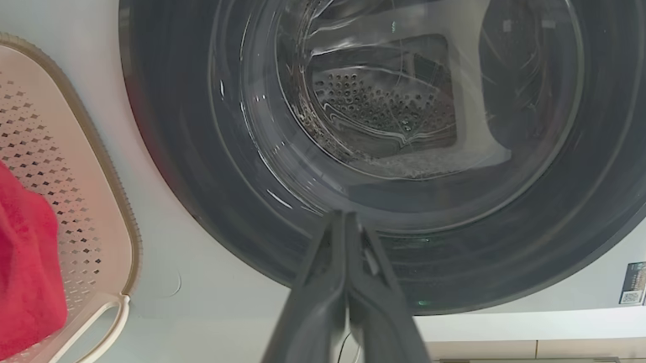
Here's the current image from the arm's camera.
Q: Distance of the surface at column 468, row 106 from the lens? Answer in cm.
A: 37.7 cm
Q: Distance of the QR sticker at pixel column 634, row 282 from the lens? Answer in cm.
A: 38.5 cm
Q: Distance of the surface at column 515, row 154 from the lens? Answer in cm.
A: 36.7 cm
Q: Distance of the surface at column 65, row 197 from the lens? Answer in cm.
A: 42.9 cm
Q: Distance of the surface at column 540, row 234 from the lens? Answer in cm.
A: 35.9 cm
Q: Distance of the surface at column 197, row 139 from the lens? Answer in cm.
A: 36.3 cm
